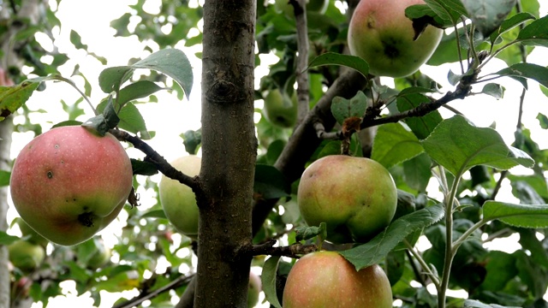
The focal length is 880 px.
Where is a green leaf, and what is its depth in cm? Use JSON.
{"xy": [471, 147], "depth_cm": 57.1}
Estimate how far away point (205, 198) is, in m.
0.579
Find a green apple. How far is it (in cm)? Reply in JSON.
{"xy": [70, 183], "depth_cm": 55.2}
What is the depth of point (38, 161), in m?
0.556
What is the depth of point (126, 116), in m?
0.634
